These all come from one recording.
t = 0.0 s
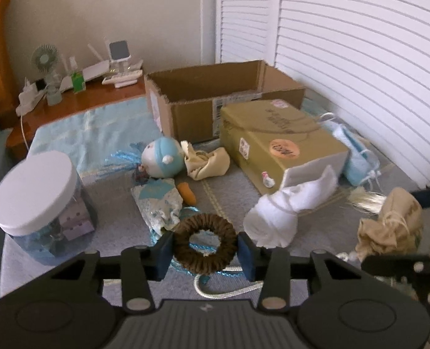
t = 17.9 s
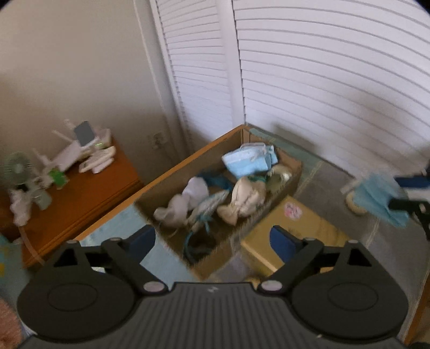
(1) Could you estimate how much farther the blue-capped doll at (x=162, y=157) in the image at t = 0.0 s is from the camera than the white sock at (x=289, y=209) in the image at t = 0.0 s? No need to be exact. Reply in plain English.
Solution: How much farther the blue-capped doll at (x=162, y=157) in the image at t = 0.0 s is than the white sock at (x=289, y=209) in the image at t = 0.0 s from the camera: 0.07 meters.
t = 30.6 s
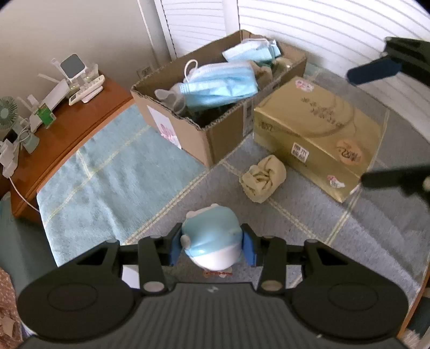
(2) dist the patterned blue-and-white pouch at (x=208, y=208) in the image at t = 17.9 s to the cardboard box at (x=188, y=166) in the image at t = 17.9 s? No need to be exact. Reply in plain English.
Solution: Going straight from the patterned blue-and-white pouch at (x=208, y=208) in the image at t = 17.9 s to the cardboard box at (x=188, y=166) in the image at t = 17.9 s covers 0.08 meters.
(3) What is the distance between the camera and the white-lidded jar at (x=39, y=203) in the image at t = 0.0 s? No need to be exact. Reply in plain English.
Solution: The image puts the white-lidded jar at (x=39, y=203) in the image at t = 0.0 s at a depth of 0.14 meters.
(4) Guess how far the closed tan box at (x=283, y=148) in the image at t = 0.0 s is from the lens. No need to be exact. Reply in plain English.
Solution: Seen from the camera, the closed tan box at (x=283, y=148) in the image at t = 0.0 s lies at a depth of 0.21 meters.
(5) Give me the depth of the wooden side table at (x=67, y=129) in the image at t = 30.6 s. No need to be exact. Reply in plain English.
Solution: The wooden side table at (x=67, y=129) in the image at t = 30.6 s lies at roughly 0.43 meters from the camera.
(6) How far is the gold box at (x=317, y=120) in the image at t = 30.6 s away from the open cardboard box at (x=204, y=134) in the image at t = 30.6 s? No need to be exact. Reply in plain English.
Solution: The vector from the gold box at (x=317, y=120) in the image at t = 30.6 s to the open cardboard box at (x=204, y=134) in the image at t = 30.6 s has a length of 0.11 meters.
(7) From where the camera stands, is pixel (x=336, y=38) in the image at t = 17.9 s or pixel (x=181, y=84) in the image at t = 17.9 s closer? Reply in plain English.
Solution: Pixel (x=336, y=38) in the image at t = 17.9 s and pixel (x=181, y=84) in the image at t = 17.9 s differ in depth, and the closer of them is pixel (x=336, y=38) in the image at t = 17.9 s.
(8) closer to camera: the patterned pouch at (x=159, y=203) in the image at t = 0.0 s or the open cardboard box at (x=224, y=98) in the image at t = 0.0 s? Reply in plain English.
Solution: For the patterned pouch at (x=159, y=203) in the image at t = 0.0 s versus the open cardboard box at (x=224, y=98) in the image at t = 0.0 s, closer to the camera is the patterned pouch.
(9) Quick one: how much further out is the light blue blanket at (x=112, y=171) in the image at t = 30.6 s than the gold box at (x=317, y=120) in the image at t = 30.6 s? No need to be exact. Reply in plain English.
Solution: The light blue blanket at (x=112, y=171) in the image at t = 30.6 s is farther from the camera than the gold box at (x=317, y=120) in the image at t = 30.6 s by 0.08 meters.
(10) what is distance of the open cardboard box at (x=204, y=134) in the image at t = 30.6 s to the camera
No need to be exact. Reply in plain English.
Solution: From where the picture was taken, the open cardboard box at (x=204, y=134) in the image at t = 30.6 s is about 0.18 meters away.
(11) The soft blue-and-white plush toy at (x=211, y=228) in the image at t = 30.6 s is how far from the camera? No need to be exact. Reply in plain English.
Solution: By my estimate, the soft blue-and-white plush toy at (x=211, y=228) in the image at t = 30.6 s is 0.13 meters from the camera.
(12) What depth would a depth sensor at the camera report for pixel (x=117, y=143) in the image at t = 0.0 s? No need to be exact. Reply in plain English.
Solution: The distance from the camera to pixel (x=117, y=143) in the image at t = 0.0 s is 0.32 meters.
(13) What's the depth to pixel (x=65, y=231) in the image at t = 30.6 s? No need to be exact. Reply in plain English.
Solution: In camera coordinates, pixel (x=65, y=231) in the image at t = 30.6 s has a depth of 0.22 meters.
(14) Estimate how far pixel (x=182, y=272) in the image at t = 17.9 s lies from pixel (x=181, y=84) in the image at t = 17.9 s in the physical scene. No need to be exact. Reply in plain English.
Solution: The distance of pixel (x=181, y=84) in the image at t = 17.9 s from pixel (x=182, y=272) in the image at t = 17.9 s is about 0.71 meters.
